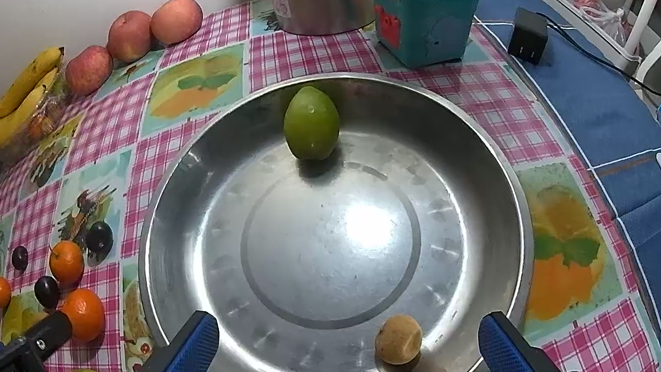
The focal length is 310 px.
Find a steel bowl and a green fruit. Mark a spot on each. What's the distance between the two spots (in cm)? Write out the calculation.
Steel bowl: at (301, 257), depth ≈ 19.3 cm
Green fruit: at (312, 116), depth ≈ 19.6 cm
Offset in the image plane ≈ 9.1 cm
Depth offset = 19.6 - 19.3 = 0.3 cm
Straight-line distance = sqrt(offset in the image plane^2 + depth offset^2) = sqrt(9.1^2 + 0.3^2) = 9.1 cm
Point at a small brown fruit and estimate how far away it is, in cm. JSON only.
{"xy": [397, 343], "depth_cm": 14.6}
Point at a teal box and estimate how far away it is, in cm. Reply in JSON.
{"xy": [423, 13], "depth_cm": 20.4}
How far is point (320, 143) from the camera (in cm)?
20.2
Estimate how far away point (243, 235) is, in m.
0.20
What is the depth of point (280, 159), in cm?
22.4
